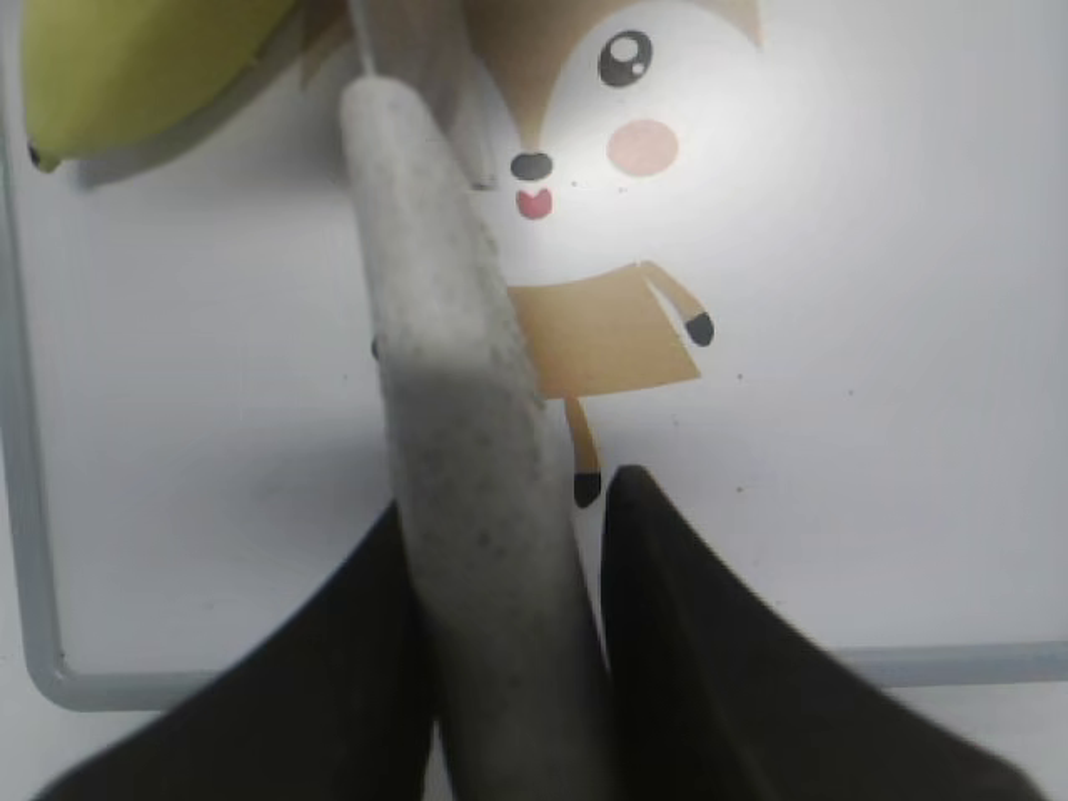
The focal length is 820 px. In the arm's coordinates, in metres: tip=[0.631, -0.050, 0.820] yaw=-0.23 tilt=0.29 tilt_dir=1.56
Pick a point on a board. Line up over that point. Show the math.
Board: at (935, 418)
Where the gripper would land: (529, 541)
Error right in the image ≈ 0.077 m
Error up in the image ≈ 0.010 m
Image right, in the arm's axes = (cos(yaw), sin(yaw)) = (cos(-0.23), sin(-0.23)) = (0.974, -0.228)
Image up, in the arm's axes = (-sin(yaw), cos(yaw)) = (0.228, 0.974)
Move = error right × image right + error up × image up = 0.077 × (0.974, -0.228) + 0.010 × (0.228, 0.974) = (0.077, -0.008) m
Target = tip + move = (0.631, -0.050) + (0.077, -0.008) = (0.708, -0.058) m
Distance to move = √(0.077² + (-0.008)²) = 0.077 m
Lined up to begin with (within 0.02 m)? 0.077 ≥ 0.02, so no
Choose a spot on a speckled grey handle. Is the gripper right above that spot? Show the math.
Speckled grey handle: at (459, 449)
Where the gripper would land: (529, 541)
Error right in the image ≈ -0.006 m
Error up in the image ≈ 0.021 m
Image right, in the arm's axes = (cos(yaw), sin(yaw)) = (cos(-0.23), sin(-0.23)) = (0.974, -0.228)
Image up, in the arm's axes = (-sin(yaw), cos(yaw)) = (0.228, 0.974)
Move = error right × image right + error up × image up = -0.006 × (0.974, -0.228) + 0.021 × (0.228, 0.974) = (-0.001, 0.022) m
Target = tip + move = (0.631, -0.050) + (-0.001, 0.022) = (0.630, -0.028) m
Distance to move = √((-0.001)² + 0.022²) = 0.022 m
Lined up (within 0.02 m)? 0.022 ≥ 0.02, so no
